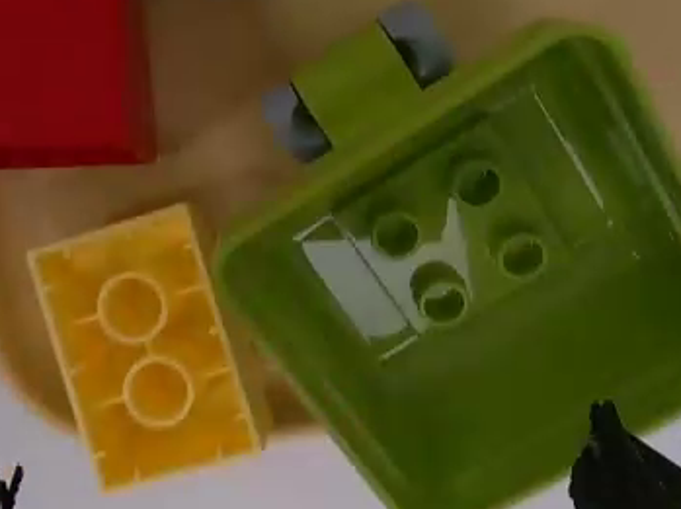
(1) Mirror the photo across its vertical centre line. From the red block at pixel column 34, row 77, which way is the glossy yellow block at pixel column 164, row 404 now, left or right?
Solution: left
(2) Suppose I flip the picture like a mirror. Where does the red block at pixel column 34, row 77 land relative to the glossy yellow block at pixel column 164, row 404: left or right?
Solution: right
